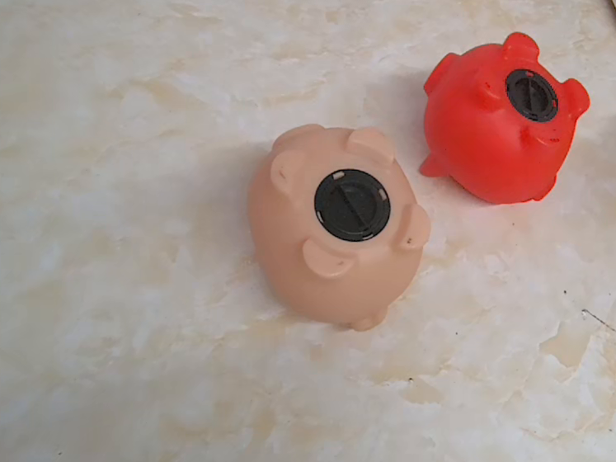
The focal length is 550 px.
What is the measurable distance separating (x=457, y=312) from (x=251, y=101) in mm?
243

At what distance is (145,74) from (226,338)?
9.46 inches

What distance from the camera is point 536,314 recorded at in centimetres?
38.4

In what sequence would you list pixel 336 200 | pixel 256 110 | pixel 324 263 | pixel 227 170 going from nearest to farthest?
pixel 324 263
pixel 336 200
pixel 227 170
pixel 256 110

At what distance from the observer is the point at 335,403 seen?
35.9cm

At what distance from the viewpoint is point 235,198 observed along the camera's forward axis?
44.7cm

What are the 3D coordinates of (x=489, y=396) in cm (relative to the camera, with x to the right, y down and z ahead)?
(12.2, 10.4, 35.4)

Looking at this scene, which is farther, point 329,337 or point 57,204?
point 57,204

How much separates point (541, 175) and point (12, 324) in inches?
13.94

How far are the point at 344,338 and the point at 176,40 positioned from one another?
305 mm

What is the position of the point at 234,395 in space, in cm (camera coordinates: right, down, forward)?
(-4.1, 9.6, 36.7)

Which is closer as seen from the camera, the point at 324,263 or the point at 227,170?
the point at 324,263

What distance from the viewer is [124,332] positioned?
39.2cm

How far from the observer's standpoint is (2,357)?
1.273 feet

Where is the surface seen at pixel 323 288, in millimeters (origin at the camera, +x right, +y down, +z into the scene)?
(12, 29, 314)

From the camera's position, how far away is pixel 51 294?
0.410 meters

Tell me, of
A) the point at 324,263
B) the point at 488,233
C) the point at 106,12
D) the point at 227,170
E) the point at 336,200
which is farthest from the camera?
the point at 106,12

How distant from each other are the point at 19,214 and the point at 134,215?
71 millimetres

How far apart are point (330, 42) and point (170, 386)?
325 millimetres

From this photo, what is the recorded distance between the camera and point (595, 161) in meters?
0.461

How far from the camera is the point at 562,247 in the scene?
1.354ft

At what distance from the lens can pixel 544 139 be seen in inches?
13.85
